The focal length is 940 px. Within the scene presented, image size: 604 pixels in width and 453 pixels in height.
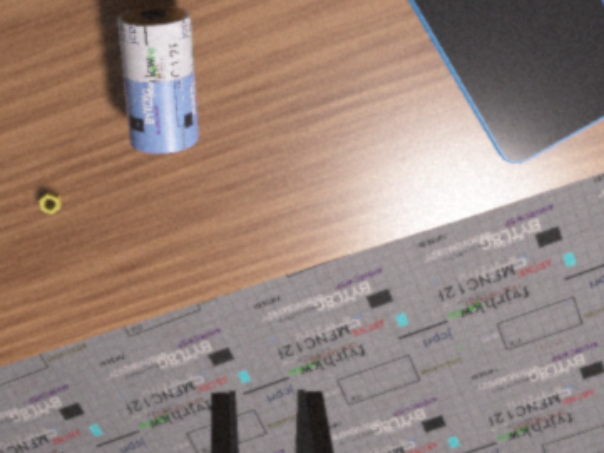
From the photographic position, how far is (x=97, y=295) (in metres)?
0.500

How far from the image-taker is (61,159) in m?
0.461

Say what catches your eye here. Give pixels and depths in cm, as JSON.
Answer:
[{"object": "nut", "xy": [51, 208], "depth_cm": 47.0}, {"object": "battery", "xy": [159, 79], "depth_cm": 41.2}]

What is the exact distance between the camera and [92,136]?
45.6cm

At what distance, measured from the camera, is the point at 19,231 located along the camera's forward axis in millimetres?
478

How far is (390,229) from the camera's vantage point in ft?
1.628

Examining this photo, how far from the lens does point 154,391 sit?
1.422 meters

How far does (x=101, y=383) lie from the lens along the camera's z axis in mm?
1407
